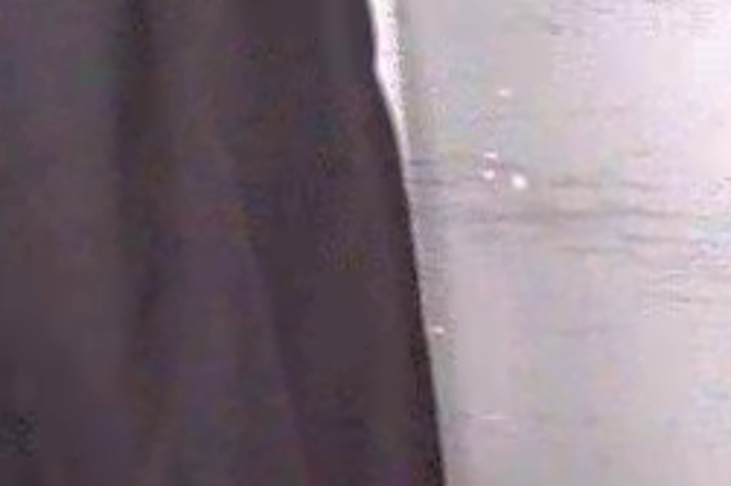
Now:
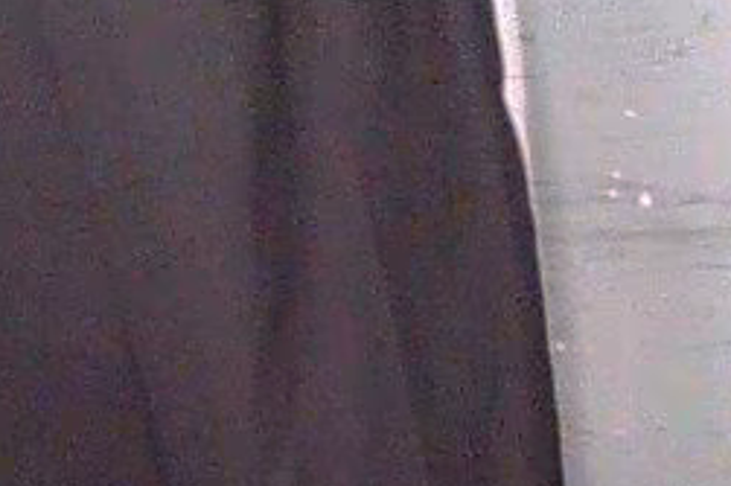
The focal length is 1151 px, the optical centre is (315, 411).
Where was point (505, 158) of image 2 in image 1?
[378, 137]
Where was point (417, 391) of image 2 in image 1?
[293, 376]
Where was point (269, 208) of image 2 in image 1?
[134, 186]
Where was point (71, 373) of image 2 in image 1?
out of view
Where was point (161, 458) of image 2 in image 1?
[26, 447]
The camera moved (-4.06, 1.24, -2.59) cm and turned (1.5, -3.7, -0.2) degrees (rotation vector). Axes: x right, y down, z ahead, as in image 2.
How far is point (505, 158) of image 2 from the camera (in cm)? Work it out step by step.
In image 1: (378, 137)
Lens distortion: small
Without the rotation = (378, 137) rotated by (-1.5, 3.7, 0.2) degrees = (453, 168)
Disparity in x = 453 - 505 = -52 px
Pixels from centre = 453 - 315 = 138 px
Depth = (focal length × move right - pixels from centre × move ahead) / disparity = (1151 × (-4.06) - 138 × (-2.59)) / (-52) = (-4673.06 - (-357.42)) / (-52) = -4315.64 / (-52) = 83.0 cm
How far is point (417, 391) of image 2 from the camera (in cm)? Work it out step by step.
In image 1: (293, 376)
Lens distortion: small
Without the rotation = (293, 376) rotated by (-1.5, 3.7, 0.2) degrees = (367, 406)
Disparity in x = 367 - 417 = -50 px
Pixels from centre = 367 - 315 = 52 px
Depth = (focal length × move right - pixels from centre × move ahead) / disparity = (1151 × (-4.06) - 52 × (-2.59)) / (-50) = (-4673.06 - (-134.68)) / (-50) = -4538.38 / (-50) = 90.8 cm
